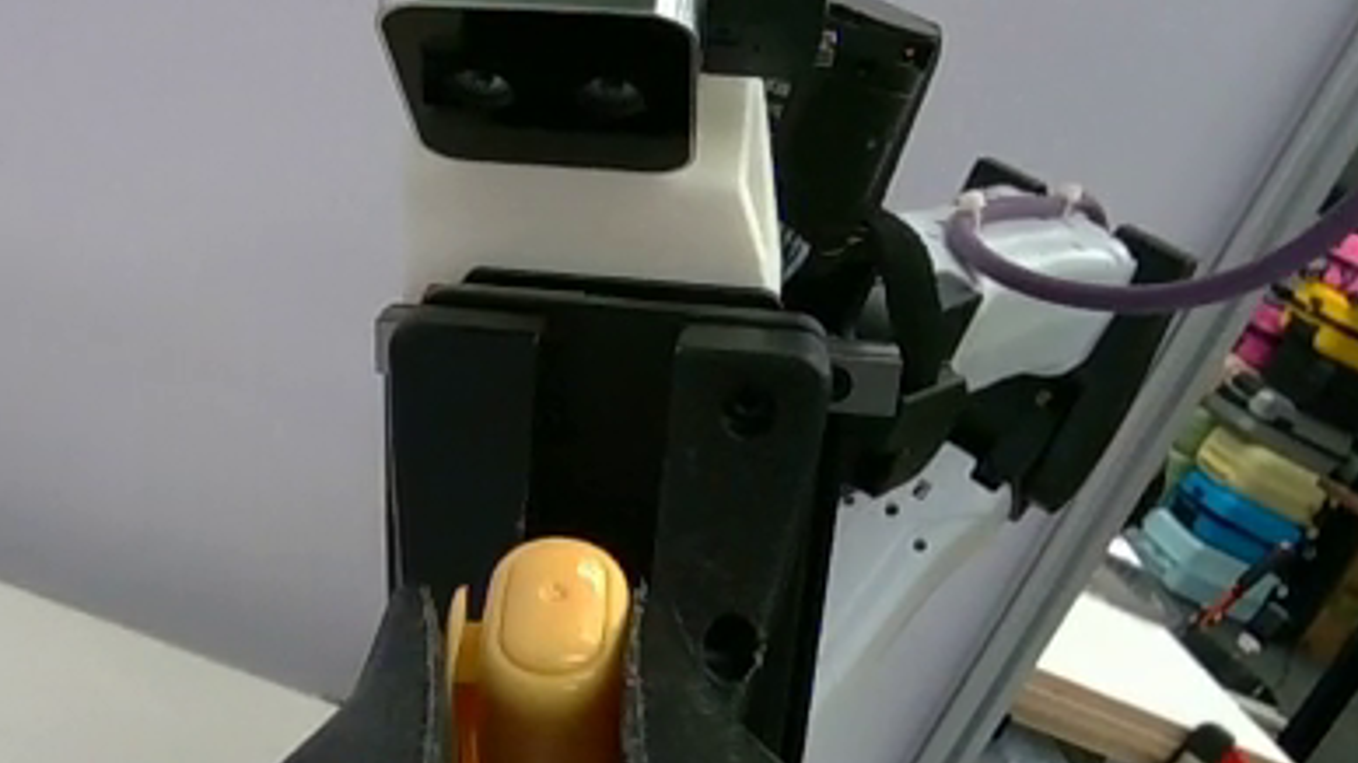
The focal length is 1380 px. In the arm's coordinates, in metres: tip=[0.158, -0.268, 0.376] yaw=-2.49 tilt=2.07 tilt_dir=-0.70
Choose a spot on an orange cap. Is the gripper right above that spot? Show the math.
Orange cap: at (554, 726)
Going straight down, the gripper lands: below the picture
Gap right in the picture ≈ 0.001 m
Gap up in the picture ≈ -0.023 m (as if seen from straight overhead; perspective puts the point's pixel above the landing spot)
Picture right, in the arm's axes = (cos(yaw), sin(yaw)) = (cos(-2.49), sin(-2.49)) = (-0.795, -0.606)
Picture up, in the arm's axes = (-sin(yaw), cos(yaw)) = (0.606, -0.795)
Move = gap right × picture right + gap up × picture up = 0.001 × (-0.795, -0.606) + (-0.023) × (0.606, -0.795) = (-0.015, 0.018) m
Target = tip + move = (0.158, -0.268) + (-0.015, 0.018) = (0.143, -0.250) m
Distance to move = √((-0.015)² + 0.018²) = 0.023 m
Lined up (within 0.02 m)? 0.023 ≥ 0.02, so no
